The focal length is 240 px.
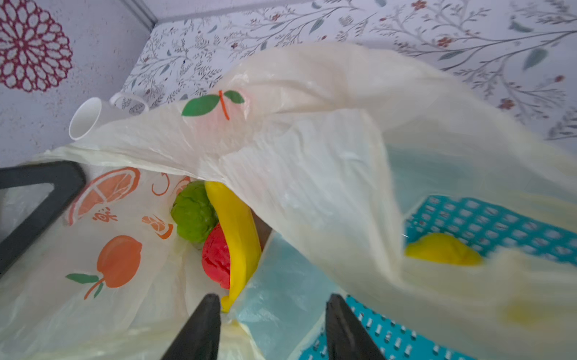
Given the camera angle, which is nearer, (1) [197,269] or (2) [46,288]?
(2) [46,288]

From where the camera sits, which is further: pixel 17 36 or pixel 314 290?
pixel 17 36

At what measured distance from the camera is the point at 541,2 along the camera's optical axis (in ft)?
0.98

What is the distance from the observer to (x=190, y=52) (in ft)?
1.65

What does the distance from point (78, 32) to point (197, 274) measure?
600 millimetres

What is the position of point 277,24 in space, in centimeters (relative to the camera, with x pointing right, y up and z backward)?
(-2.1, 26.8, -43.6)

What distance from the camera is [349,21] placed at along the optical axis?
1.257ft

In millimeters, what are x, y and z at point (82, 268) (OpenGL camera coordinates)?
(-155, -62, -176)

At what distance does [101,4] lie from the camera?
21.16 inches

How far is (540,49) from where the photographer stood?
0.927 feet

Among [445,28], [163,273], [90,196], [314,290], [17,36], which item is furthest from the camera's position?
[17,36]

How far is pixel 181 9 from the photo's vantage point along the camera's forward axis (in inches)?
22.60

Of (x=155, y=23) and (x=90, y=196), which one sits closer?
(x=90, y=196)

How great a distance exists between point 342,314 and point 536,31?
0.39 m

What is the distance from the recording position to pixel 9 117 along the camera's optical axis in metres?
0.44

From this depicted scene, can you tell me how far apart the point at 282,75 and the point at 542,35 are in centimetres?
31.1

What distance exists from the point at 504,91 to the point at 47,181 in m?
0.41

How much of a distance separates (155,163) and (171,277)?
0.587 feet

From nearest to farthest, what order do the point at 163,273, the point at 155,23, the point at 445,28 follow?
1. the point at 163,273
2. the point at 445,28
3. the point at 155,23

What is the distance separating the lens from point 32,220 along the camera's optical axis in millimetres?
127

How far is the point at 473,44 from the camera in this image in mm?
308

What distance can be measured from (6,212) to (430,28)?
1.501 feet

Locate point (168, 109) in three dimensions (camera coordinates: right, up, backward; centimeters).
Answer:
(-8.0, 4.4, -15.5)
